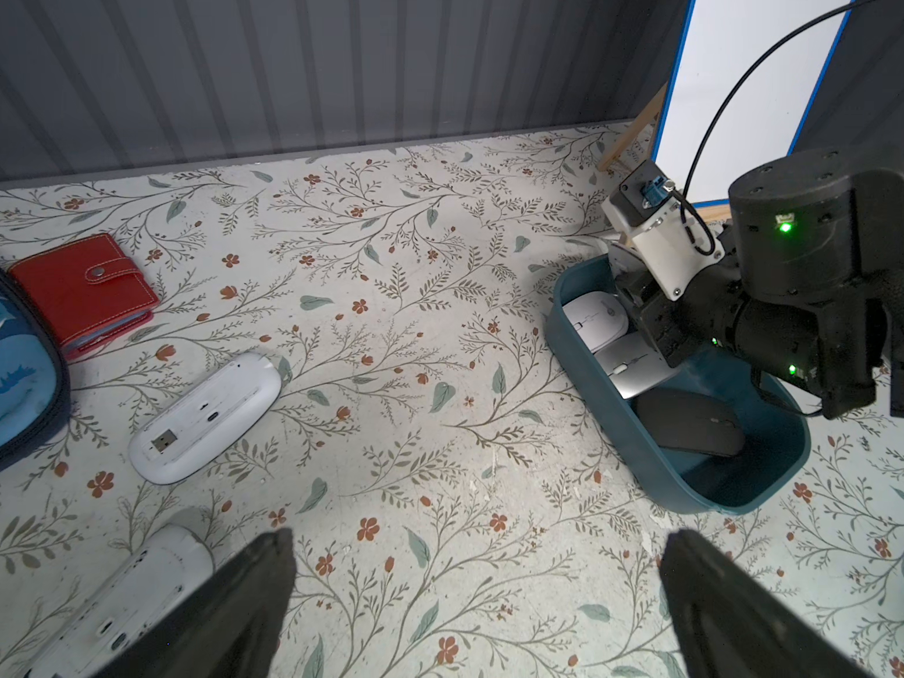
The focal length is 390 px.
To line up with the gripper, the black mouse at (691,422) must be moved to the left in this image.
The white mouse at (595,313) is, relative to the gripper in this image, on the right.
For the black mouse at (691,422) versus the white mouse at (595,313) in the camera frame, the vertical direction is down.
